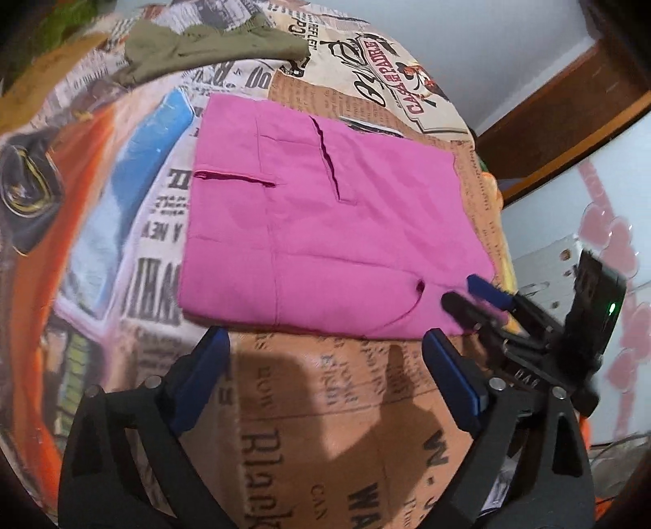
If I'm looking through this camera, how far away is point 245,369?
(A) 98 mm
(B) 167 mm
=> (A) 98 mm
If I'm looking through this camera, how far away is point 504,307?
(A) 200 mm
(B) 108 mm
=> (A) 200 mm
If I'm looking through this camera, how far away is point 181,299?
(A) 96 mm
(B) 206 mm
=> (A) 96 mm
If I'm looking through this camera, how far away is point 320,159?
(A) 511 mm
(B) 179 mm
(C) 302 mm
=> (B) 179 mm
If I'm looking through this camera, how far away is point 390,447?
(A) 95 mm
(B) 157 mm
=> (A) 95 mm
